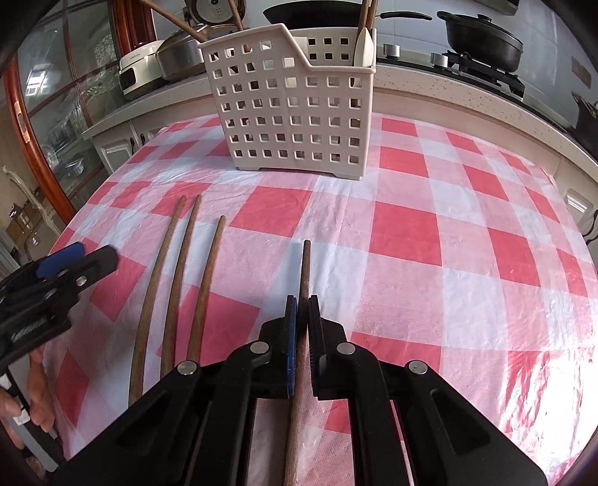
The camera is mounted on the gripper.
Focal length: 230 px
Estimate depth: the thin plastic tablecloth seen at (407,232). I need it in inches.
6.5 inches.
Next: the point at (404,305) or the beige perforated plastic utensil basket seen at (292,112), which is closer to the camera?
The point at (404,305).
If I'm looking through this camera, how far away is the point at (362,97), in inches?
5.7 inches.
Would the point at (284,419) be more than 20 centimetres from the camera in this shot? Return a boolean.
False
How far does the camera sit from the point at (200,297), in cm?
14.1 centimetres.
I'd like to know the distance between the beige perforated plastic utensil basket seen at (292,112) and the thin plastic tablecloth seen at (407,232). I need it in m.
0.136 metres.
